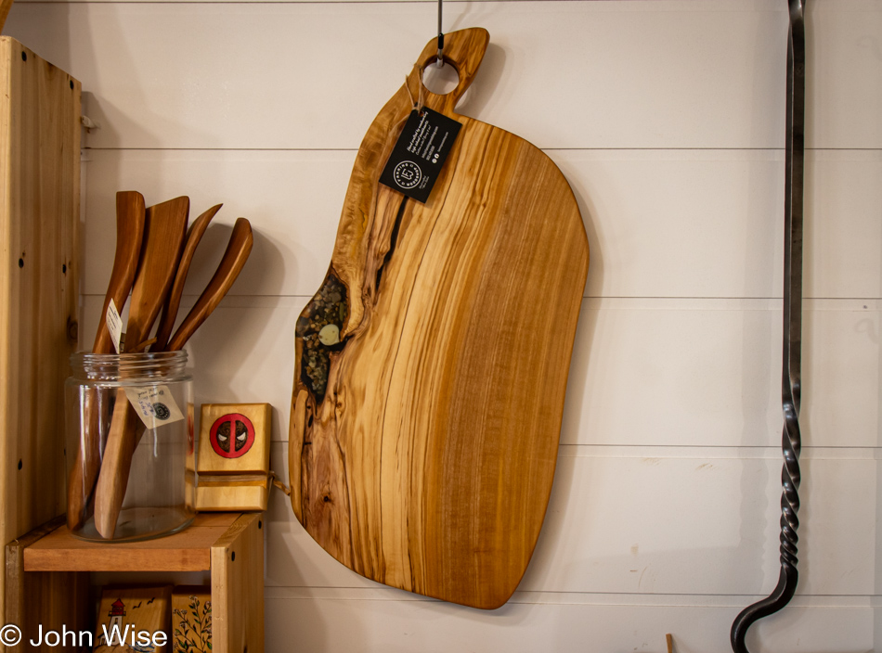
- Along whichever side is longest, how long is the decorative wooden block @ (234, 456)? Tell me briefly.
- The estimate for the length of the decorative wooden block @ (234, 456) is 0.099 metres.
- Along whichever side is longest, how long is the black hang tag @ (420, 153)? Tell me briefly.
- The estimate for the length of the black hang tag @ (420, 153) is 0.081 metres.
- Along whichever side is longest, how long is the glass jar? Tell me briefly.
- The estimate for the length of the glass jar is 0.154 metres.
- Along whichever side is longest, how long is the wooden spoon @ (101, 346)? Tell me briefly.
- The estimate for the length of the wooden spoon @ (101, 346) is 0.285 metres.
